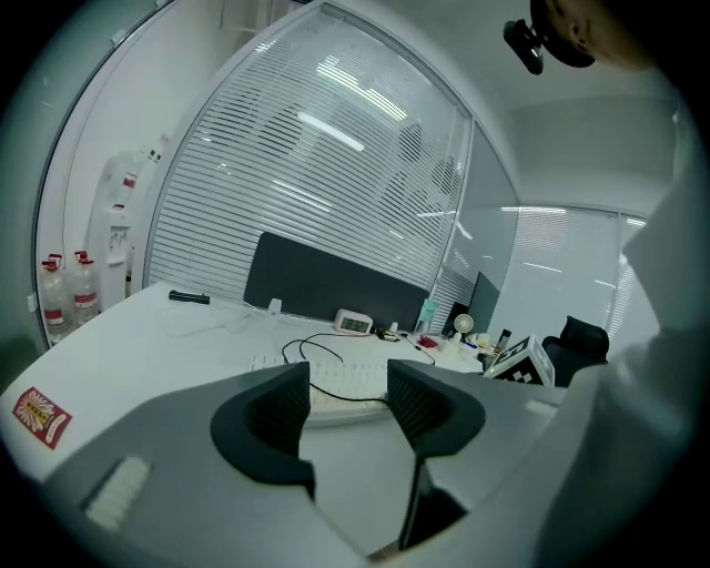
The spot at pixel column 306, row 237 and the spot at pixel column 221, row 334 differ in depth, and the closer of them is the spot at pixel column 221, row 334.
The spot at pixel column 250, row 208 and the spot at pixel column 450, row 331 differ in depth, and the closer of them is the spot at pixel column 250, row 208.
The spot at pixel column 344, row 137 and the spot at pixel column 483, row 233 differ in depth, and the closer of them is the spot at pixel column 344, row 137.
